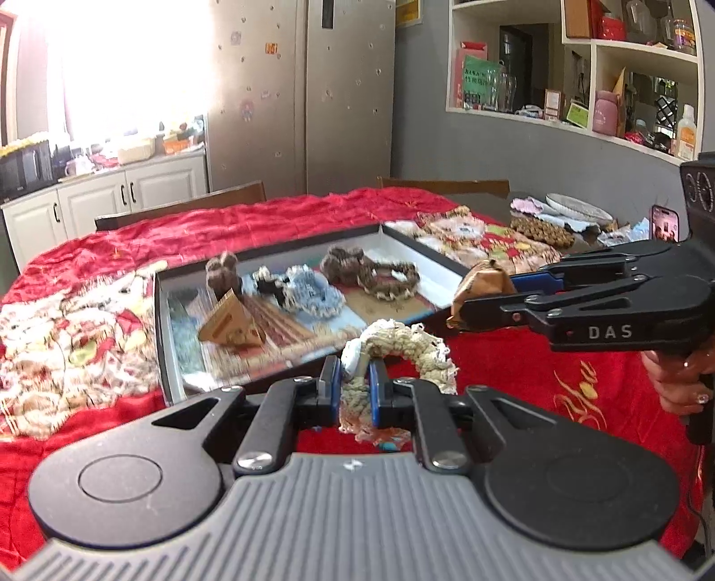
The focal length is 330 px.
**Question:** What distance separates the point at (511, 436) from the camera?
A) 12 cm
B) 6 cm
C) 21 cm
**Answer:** B

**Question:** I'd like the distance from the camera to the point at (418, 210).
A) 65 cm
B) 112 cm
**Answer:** A

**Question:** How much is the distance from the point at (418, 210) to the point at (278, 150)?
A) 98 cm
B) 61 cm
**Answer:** A

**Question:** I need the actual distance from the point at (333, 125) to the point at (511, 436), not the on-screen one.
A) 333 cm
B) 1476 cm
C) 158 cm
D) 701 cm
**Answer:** C

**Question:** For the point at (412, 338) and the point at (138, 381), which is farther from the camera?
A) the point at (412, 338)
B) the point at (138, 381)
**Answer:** B

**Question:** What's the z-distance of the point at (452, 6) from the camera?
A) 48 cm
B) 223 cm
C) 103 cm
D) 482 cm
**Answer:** C

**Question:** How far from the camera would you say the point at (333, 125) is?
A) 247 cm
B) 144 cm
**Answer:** B

